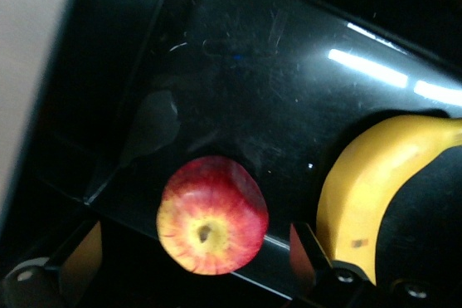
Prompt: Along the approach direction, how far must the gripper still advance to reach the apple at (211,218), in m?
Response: Something like 0.020 m.

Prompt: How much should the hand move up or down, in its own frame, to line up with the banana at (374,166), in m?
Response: You'd move 0.028 m up.

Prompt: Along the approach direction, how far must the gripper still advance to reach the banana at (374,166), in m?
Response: Something like 0.040 m.

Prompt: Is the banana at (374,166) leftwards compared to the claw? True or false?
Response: false

